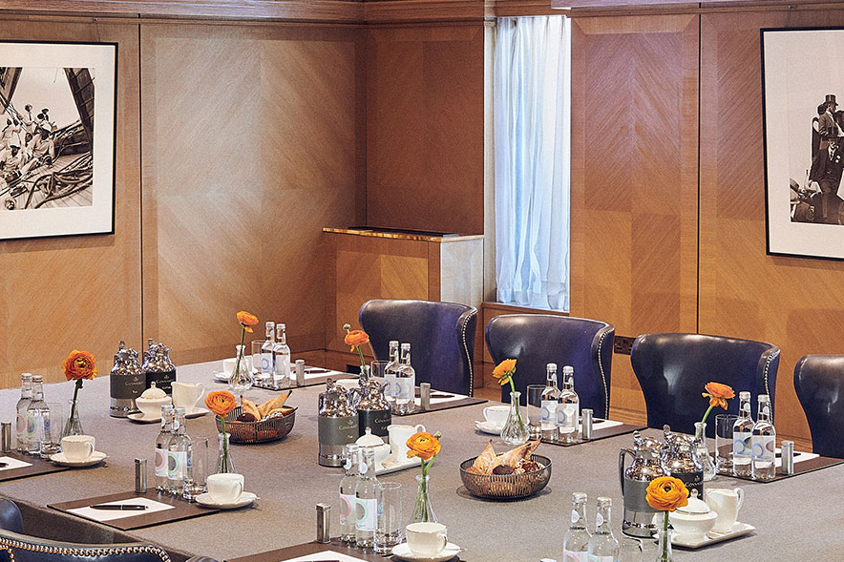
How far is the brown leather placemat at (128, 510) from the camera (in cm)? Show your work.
Edges: (48, 506), (213, 511)
Physical size ~ 38.4 cm
Apparent size = sqrt((213 - 48)**2 + (511 - 506)**2) = 165 px
Focal length ~ 1680 px
Distance = focal length * physical size / apparent size = 1680 * 38.4 / 165 = 391.0 cm
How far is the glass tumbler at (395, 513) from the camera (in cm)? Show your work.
Edges: (390, 482), (389, 553)
Physical size ~ 15.3 cm
Apparent size = sqrt((390 - 389)**2 + (553 - 482)**2) = 71 px
Distance = focal length * physical size / apparent size = 1680 * 15.3 / 71 = 362.0 cm
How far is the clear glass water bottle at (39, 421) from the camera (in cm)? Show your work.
Edges: (37, 375), (37, 456)
Physical size ~ 22.5 cm
Apparent size = 456 - 375 = 81 px
Distance = focal length * physical size / apparent size = 1680 * 22.5 / 81 = 466.7 cm
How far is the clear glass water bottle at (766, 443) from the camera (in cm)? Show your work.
Edges: (762, 394), (765, 481)
Physical size ~ 22.6 cm
Apparent size = sqrt((765 - 762)**2 + (481 - 394)**2) = 87 px
Distance = focal length * physical size / apparent size = 1680 * 22.6 / 87 = 436.4 cm
